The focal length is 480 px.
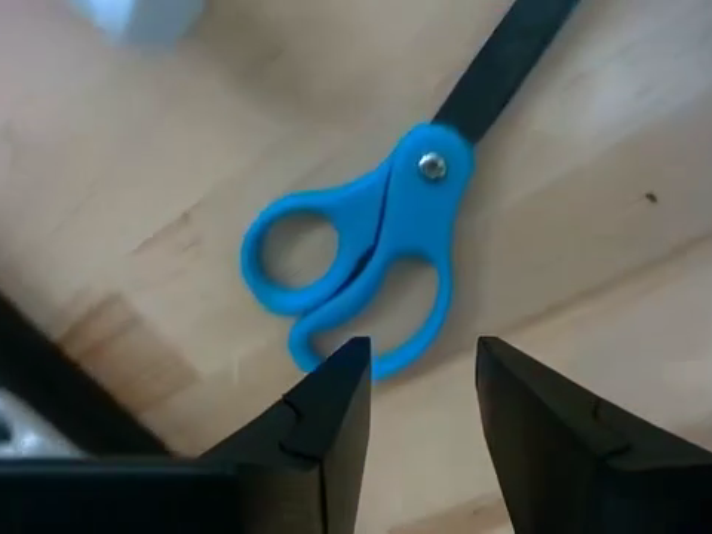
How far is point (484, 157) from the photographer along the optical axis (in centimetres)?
11.0

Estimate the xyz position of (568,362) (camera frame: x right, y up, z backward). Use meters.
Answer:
(0.060, -0.027, -0.131)

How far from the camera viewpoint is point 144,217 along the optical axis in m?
0.132

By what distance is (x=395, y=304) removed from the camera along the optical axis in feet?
0.432

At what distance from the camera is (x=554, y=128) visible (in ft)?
0.345

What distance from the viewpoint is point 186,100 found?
0.116 m

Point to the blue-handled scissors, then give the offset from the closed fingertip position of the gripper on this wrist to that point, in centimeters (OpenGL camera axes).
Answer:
(355, 275), offset (-1.6, 1.8, -1.6)

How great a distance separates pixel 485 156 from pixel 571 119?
0.020m

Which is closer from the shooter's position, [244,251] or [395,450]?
[244,251]

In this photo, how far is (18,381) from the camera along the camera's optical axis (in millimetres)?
146

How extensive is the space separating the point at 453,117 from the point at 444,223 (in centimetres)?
2.4

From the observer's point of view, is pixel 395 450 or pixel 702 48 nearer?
pixel 702 48

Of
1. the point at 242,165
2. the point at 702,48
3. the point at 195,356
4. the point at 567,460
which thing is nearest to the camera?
the point at 567,460

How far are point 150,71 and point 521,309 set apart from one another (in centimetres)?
10.8

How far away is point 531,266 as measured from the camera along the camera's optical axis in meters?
0.120

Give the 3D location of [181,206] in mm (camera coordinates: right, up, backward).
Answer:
(-45, 16, -128)

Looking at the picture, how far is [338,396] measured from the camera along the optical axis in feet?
0.246
